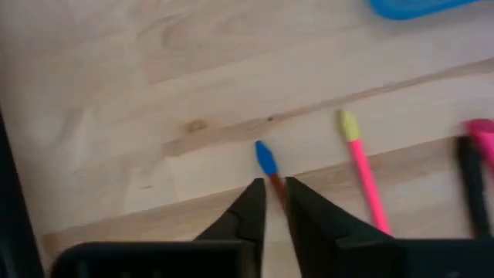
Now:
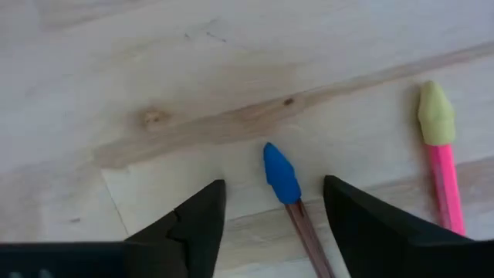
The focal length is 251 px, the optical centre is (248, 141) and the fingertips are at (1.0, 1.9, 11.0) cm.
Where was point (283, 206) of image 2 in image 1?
[268, 177]
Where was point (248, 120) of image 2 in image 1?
[248, 128]
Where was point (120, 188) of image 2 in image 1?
[177, 167]
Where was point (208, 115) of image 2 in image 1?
[228, 125]
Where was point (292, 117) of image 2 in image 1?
[272, 127]
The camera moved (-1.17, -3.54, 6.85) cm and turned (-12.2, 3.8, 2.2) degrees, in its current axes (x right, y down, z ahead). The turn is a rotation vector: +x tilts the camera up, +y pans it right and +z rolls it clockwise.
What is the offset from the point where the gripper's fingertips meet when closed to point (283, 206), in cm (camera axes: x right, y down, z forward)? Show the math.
Match in image 1: (268, 177)
Lens distortion: small
Corrected for the turn = (268, 177) rotated by (12.2, -3.8, -2.2) degrees = (251, 123)
Shift in y = 123 - 206 = -83 px
Pixels from centre = 123 - 141 = -18 px
Depth = (focal length * move down - pixels from centre * move ahead) / shift = (251 * (-3.54) - (-18) * 6.85) / (-83) = (-888.54 - (-123.3)) / (-83) = -765.24 / (-83) = 9.2 cm
Right of the camera = (x - centre x) * depth / focal length = (283 - 248) * 9.2 / 251 = 1.3 cm
Down from the camera = (y - centre y) * depth / focal length = (206 - 141) * 9.2 / 251 = 2.4 cm
Offset = (right, down, depth) - fingertips = (1.3, 2.4, 9.2) - (1.0, 1.9, 11.0) = (0.3, 0.5, -1.8) cm
Between the fingers? yes
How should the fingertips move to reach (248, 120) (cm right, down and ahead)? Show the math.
Match in image 1: (248, 128)
Lens distortion: small
Corrected for the turn = (248, 128) rotated by (12.2, -3.8, -2.2) degrees = (229, 73)
Shift in y = 73 - 120 = -47 px
Pixels from centre = 73 - 141 = -68 px
Depth = (focal length * move down - pixels from centre * move ahead) / shift = (251 * (-3.54) - (-68) * 6.85) / (-47) = (-888.54 - (-465.8)) / (-47) = -422.74 / (-47) = 9.0 cm
Right of the camera = (x - centre x) * depth / focal length = (248 - 248) * 9.0 / 251 = 0.0 cm
Down from the camera = (y - centre y) * depth / focal length = (120 - 141) * 9.0 / 251 = -0.8 cm
Offset = (right, down, depth) - fingertips = (0.0, -0.8, 9.0) - (1.0, 1.9, 11.0) = (-1.0, -2.7, -2.0) cm
Between the fingers? no
